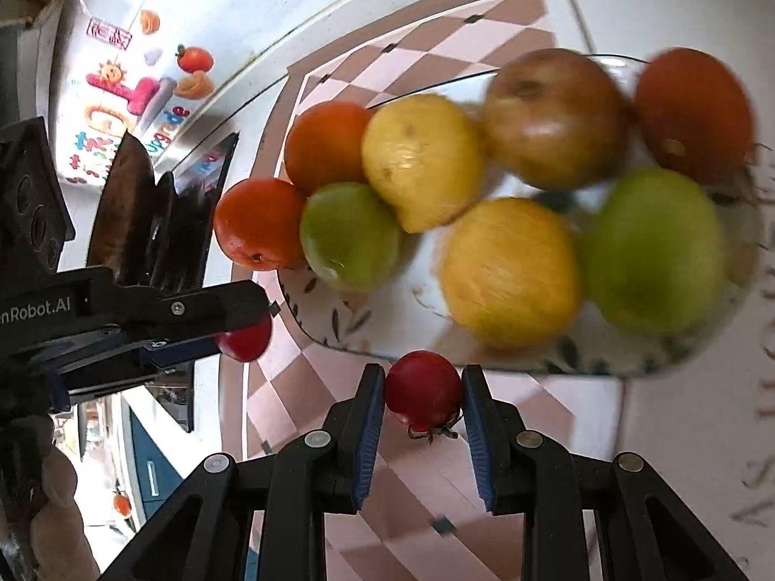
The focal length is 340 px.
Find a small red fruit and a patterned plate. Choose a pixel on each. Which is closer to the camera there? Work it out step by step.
Small red fruit: pixel (422, 386), depth ≈ 10.8 cm
Patterned plate: pixel (404, 317), depth ≈ 18.3 cm
Compare the depths: 10.8 < 18.3
Closer to the camera: small red fruit
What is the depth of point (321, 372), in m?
0.223
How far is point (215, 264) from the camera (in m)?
0.342
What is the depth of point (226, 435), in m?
0.279
